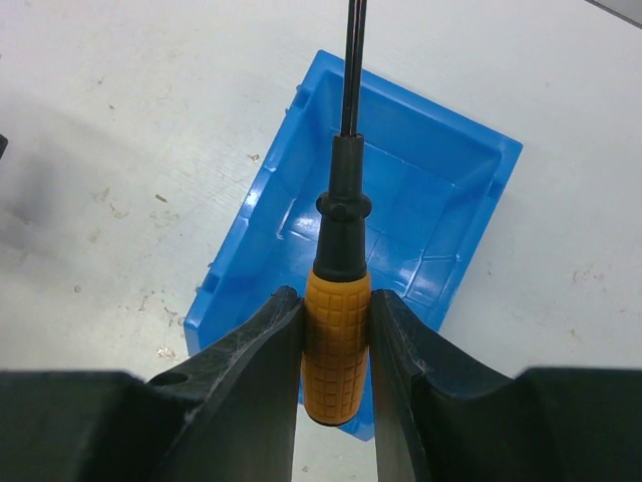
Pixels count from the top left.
Q1. Out of the screwdriver at <335, 341> and point <575, 76>, which one is the farther away?
A1. point <575, 76>

Q2. If you stretched a string from the screwdriver at <335, 341> straight to the blue bin at <423, 191>, how long would it be, in meters?
A2. 0.281

Q3. How far does the camera sit from the blue bin at <423, 191>, in meters?
A3. 0.388

